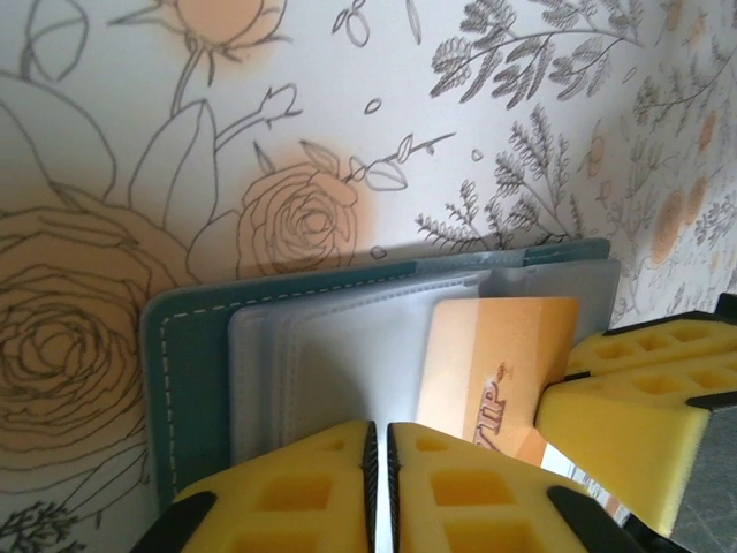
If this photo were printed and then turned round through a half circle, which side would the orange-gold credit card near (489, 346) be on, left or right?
Left
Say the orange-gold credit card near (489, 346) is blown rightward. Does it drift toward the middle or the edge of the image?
The edge
